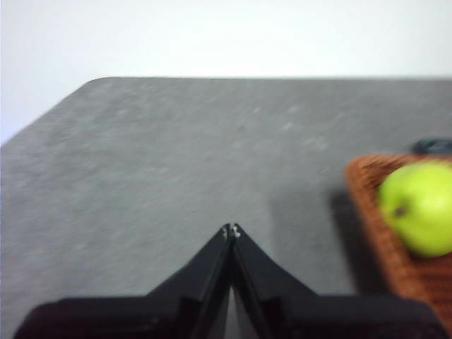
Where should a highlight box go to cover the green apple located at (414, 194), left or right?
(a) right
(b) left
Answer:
(a)
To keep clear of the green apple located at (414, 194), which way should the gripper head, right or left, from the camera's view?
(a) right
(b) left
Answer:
(b)
